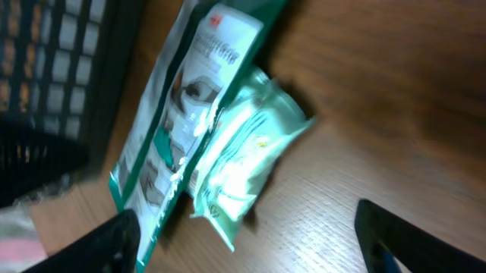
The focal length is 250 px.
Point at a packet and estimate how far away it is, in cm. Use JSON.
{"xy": [263, 120], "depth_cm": 15.7}
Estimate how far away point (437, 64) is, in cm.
13.0
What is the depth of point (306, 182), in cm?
17.2
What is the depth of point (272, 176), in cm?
18.8
